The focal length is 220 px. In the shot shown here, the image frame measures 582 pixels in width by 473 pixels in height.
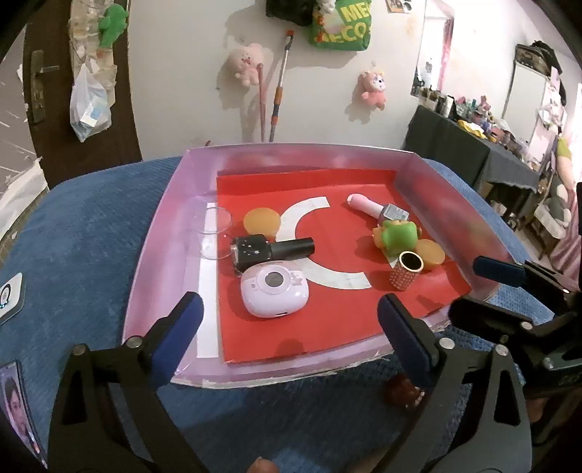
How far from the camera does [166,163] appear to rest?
340 millimetres

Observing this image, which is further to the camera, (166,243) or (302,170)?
(302,170)

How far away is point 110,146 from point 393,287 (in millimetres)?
1221

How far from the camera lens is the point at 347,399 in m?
0.12

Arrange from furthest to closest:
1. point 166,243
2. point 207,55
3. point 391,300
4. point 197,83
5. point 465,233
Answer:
point 197,83
point 207,55
point 465,233
point 166,243
point 391,300

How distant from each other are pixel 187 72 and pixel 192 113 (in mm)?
253

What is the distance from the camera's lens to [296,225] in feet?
0.81

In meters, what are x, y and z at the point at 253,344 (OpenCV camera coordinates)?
(-0.026, 0.081, 0.149)

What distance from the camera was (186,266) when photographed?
194 mm

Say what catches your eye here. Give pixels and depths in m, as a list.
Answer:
- red paper floor (242, 336): 0.153 m
- black nail polish bottle (271, 251): 0.195 m

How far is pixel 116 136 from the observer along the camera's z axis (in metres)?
0.81

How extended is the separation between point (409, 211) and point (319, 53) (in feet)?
3.77

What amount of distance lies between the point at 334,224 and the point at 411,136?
1.51m

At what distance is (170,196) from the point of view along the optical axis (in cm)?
17.5

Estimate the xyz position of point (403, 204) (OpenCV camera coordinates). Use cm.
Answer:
(16.2, -4.1, 28.8)

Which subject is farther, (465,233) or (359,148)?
(359,148)

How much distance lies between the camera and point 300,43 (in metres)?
0.87

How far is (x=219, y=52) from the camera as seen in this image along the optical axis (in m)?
0.85
